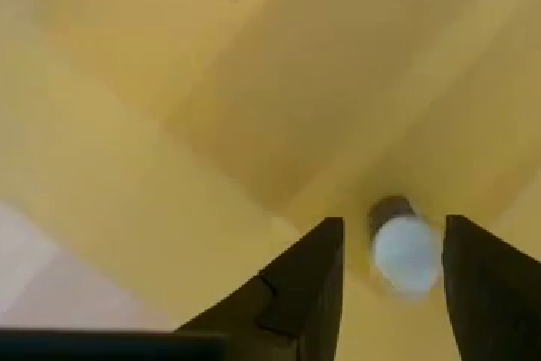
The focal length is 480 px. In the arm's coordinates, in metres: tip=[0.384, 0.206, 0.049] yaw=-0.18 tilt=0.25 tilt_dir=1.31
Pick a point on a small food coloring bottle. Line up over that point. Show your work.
Small food coloring bottle: pixel (402, 245)
Going straight down, the gripper lands at: (366, 196)
Error right in the image ≈ 0.006 m
Error up in the image ≈ -0.005 m
Image right, in the arm's axes = (cos(yaw), sin(yaw)) = (cos(-0.18), sin(-0.18)) = (0.984, -0.179)
Image up, in the arm's axes = (-sin(yaw), cos(yaw)) = (0.179, 0.984)
Move = error right · image right + error up · image up = 0.006 · (0.984, -0.179) + (-0.005) · (0.179, 0.984) = (0.005, -0.006) m
Target = tip + move = (0.384, 0.206) + (0.005, -0.006) = (0.389, 0.200) m
Length of the move = √(0.005² + (-0.006)²) = 0.008 m
Lined up before the move (within 0.02 m)? 0.008 < 0.02, so yes
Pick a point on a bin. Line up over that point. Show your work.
Bin: pixel (231, 33)
Going straight down, the gripper lands at: (366, 196)
Error right in the image ≈ -0.044 m
Error up in the image ≈ 0.054 m
Image right, in the arm's axes = (cos(yaw), sin(yaw)) = (cos(-0.18), sin(-0.18)) = (0.984, -0.179)
Image up, in the arm's axes = (-sin(yaw), cos(yaw)) = (0.179, 0.984)
Move = error right · image right + error up · image up = -0.044 · (0.984, -0.179) + 0.054 · (0.179, 0.984) = (-0.034, 0.061) m
Target = tip + move = (0.384, 0.206) + (-0.034, 0.061) = (0.350, 0.267) m
Length of the move = √((-0.034)² + 0.061²) = 0.070 m
Lined up before the move (within 0.02 m)? 0.070 ≥ 0.02, so no
